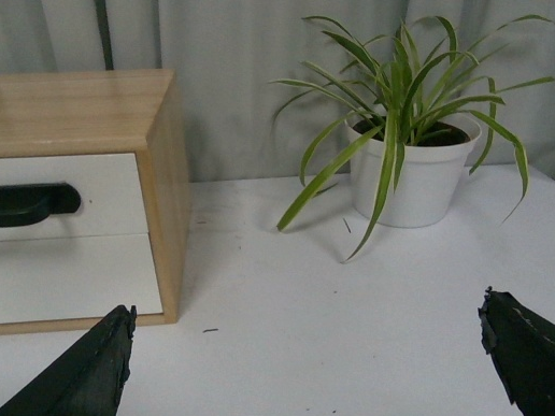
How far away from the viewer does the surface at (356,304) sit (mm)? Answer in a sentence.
Looking through the camera, the surface at (356,304) is about 483 mm away.
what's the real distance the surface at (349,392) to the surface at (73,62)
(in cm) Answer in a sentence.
Measured in 3D, the distance from the surface at (349,392) to the surface at (73,62) is 55.7 cm.
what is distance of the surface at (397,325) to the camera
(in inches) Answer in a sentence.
The camera is separated from the surface at (397,325) by 18.0 in.
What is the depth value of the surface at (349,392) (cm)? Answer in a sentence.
From the lens, the surface at (349,392) is about 38.3 cm away.
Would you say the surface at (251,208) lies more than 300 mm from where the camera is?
Yes
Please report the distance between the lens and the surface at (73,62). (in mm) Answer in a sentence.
The estimated depth of the surface at (73,62) from the camera is 595 mm.
